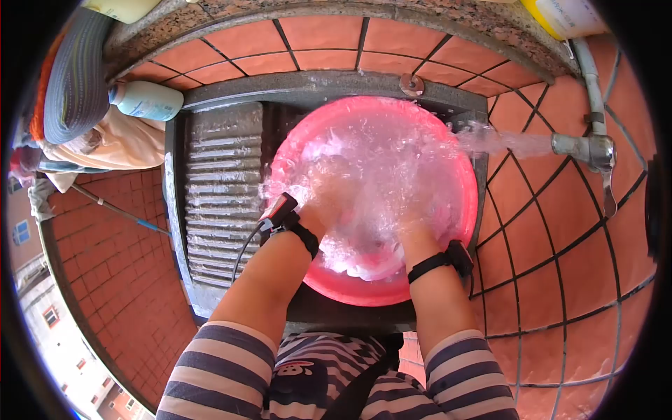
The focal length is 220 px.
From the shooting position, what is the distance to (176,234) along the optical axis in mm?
400

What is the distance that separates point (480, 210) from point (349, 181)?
0.958 ft

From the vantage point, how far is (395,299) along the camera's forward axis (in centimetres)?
43.9

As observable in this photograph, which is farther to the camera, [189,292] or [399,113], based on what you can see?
[189,292]

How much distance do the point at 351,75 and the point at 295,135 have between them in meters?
0.155

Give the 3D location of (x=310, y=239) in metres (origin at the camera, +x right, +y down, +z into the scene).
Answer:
(-0.036, 0.046, 0.329)

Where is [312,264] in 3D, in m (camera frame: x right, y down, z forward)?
(-0.050, 0.129, 0.493)

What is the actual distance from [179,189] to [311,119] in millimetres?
334

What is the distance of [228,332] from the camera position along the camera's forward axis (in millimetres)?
172

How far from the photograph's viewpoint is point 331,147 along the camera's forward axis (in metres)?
0.391

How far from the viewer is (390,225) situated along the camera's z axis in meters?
0.398

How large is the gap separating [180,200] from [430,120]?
1.822 feet

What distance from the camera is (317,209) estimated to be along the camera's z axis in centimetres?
36.0

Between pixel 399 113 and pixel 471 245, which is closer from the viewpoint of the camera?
pixel 399 113

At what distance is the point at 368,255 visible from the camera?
1.430 feet

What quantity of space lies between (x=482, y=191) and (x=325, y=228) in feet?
1.105

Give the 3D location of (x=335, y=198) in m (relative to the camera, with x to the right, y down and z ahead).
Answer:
(0.002, -0.021, 0.407)

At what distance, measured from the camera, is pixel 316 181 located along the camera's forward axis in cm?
40.8

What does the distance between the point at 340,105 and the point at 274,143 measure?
16.6 cm

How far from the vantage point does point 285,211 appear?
31.5cm

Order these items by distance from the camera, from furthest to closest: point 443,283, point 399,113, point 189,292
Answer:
point 189,292 > point 399,113 > point 443,283

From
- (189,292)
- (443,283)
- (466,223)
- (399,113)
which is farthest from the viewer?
(189,292)
